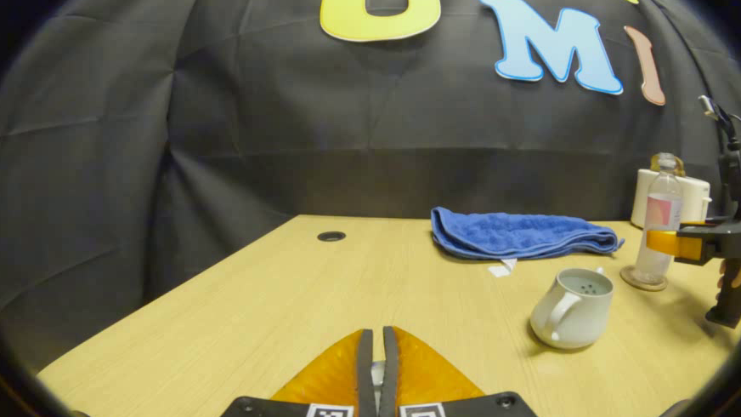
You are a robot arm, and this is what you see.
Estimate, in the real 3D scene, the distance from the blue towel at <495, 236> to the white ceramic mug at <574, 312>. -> 0.280 meters
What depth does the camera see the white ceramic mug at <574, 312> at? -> 0.172 meters
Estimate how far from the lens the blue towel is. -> 0.445 meters
